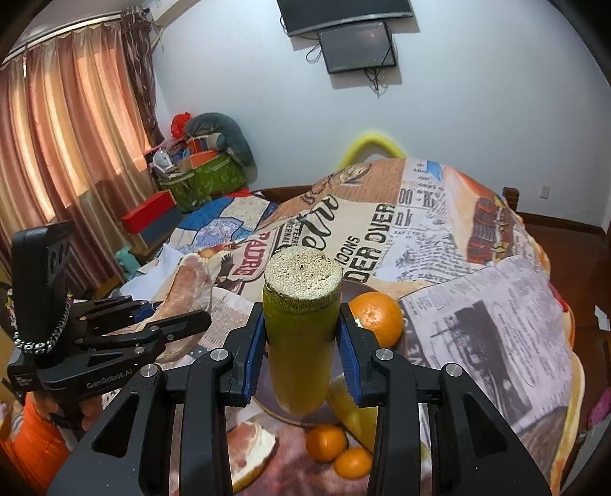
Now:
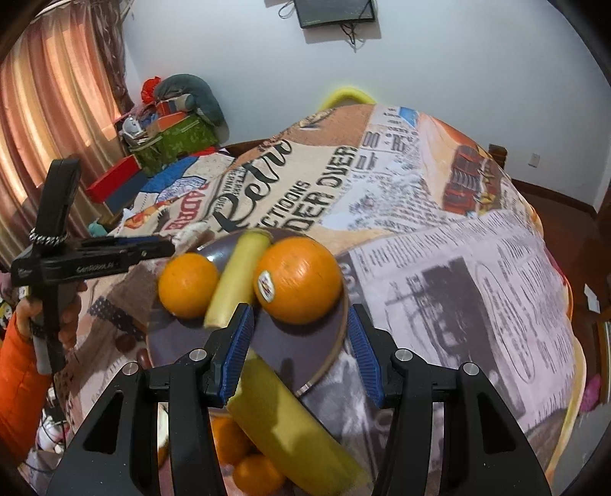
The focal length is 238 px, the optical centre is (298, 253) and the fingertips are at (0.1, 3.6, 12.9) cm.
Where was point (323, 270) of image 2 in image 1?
[394, 316]
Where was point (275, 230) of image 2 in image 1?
[344, 282]
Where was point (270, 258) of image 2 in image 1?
[357, 308]
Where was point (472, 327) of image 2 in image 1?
[490, 350]
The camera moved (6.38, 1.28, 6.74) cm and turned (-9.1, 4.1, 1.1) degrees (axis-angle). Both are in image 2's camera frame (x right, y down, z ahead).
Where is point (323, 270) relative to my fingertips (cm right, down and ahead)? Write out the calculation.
Same point in image 1: (394, 316)
Lens distortion: too large to triangulate
Depth ≈ 16.5 cm
Right of the camera = (x − centre x) × depth / focal length = (323 − 298) × 16.5 / 238 = 1.7 cm
Down from the camera = (y − centre y) × depth / focal length = (270 − 253) × 16.5 / 238 = 1.2 cm
Offset = (right, down, depth) − fingertips = (1.7, 1.2, 16.5) − (0.1, 3.6, 12.9) = (1.6, -2.4, 3.6) cm
Would closing now pinch that exact spot? no
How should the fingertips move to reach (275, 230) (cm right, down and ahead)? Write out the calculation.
Same point in image 1: (344, 282)
Lens distortion: small
Without the rotation = (344, 282) rotated by (9.1, -4.1, -1.1) degrees = (326, 243)
Disparity in x = 326 − 275 = 51 px
Pixels from centre = 326 − 298 = 28 px
Depth = (focal length × move right − pixels from centre × move ahead) / disparity = (238 × 6.38 − 28 × 6.74) / 51 = (1518.44 − 188.72) / 51 = 1329.72 / 51 = 26.1 cm
Right of the camera = (x − centre x) × depth / focal length = (275 − 298) × 26.1 / 238 = -2.5 cm
Down from the camera = (y − centre y) × depth / focal length = (230 − 253) × 26.1 / 238 = -2.5 cm
Offset = (right, down, depth) − fingertips = (-2.5, -2.5, 26.1) − (0.1, 3.6, 12.9) = (-2.6, -6.1, 13.2) cm
Would closing now pinch that exact spot? no
